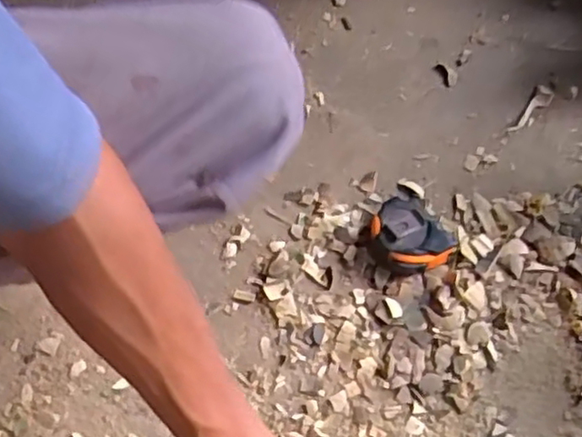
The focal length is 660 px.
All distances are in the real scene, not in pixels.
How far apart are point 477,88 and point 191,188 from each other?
1.250 ft

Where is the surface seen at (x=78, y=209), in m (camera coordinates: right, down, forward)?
(-0.091, -0.004, 0.288)

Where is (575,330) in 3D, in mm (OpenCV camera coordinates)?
(244, 96, 560)

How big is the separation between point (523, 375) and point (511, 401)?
25 millimetres

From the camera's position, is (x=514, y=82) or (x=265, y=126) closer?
(x=265, y=126)

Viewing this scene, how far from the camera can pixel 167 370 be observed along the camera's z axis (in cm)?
34.6

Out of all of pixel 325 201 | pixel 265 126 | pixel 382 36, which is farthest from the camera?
pixel 382 36

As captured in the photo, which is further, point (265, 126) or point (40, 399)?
point (40, 399)

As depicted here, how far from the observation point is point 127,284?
0.316 meters

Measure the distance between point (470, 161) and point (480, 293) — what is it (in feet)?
0.426

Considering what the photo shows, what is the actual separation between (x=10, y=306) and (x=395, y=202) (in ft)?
1.117

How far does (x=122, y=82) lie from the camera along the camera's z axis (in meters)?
0.342

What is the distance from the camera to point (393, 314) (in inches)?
22.33

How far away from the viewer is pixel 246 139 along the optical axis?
36.2cm

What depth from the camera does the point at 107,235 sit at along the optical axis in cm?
30.3

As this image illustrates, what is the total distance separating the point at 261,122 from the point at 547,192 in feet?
1.163

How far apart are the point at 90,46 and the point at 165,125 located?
5.6 centimetres

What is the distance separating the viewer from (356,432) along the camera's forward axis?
535mm

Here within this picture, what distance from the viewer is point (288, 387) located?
54.9cm

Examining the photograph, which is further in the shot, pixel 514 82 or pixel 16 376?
pixel 514 82

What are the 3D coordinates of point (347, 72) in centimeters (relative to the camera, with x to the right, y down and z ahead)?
(5.7, -14.8, 66.5)

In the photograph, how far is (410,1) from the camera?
2.282ft

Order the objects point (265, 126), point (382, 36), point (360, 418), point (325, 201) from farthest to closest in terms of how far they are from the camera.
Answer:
1. point (382, 36)
2. point (325, 201)
3. point (360, 418)
4. point (265, 126)
